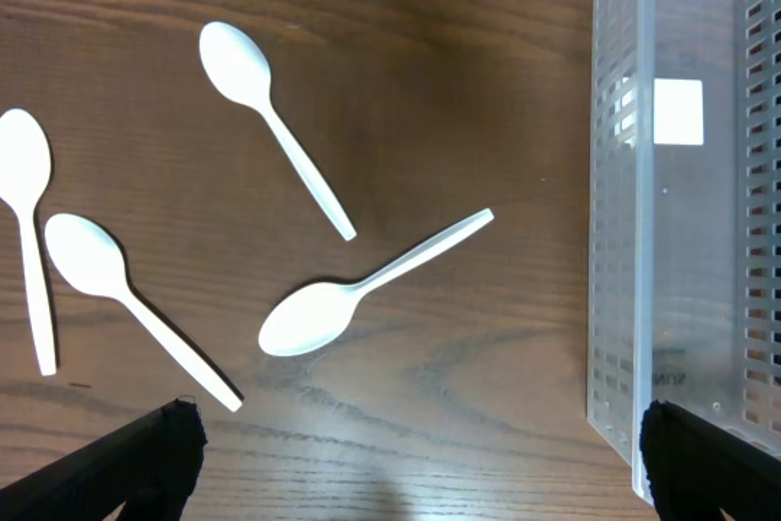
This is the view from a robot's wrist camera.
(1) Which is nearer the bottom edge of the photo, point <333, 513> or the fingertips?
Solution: point <333, 513>
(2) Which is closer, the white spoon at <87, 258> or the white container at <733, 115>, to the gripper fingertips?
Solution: the white spoon
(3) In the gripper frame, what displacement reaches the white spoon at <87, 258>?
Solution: left 20.9 cm / down 5.6 cm / forward 19.4 cm
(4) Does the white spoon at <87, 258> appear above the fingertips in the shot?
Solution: yes
